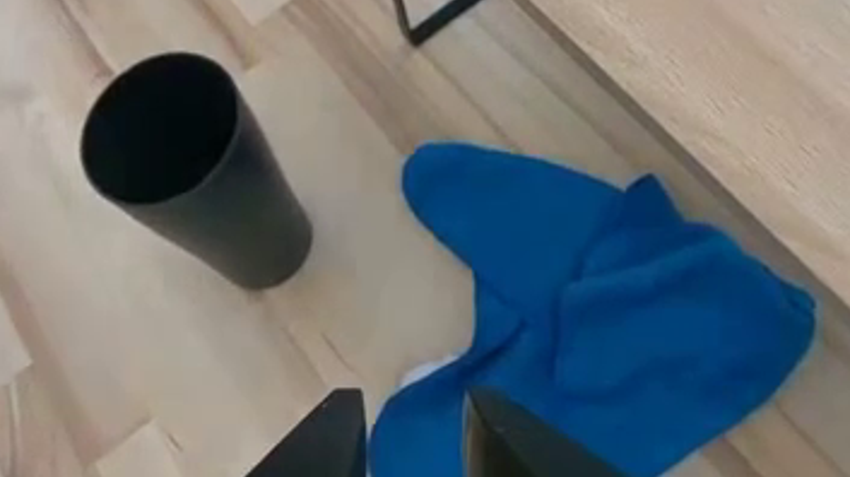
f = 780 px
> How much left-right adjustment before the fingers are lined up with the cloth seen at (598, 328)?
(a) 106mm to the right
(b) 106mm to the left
(a)
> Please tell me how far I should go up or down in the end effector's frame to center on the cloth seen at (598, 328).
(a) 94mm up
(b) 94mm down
(b)
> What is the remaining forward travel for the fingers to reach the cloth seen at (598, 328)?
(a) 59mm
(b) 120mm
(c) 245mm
(c)
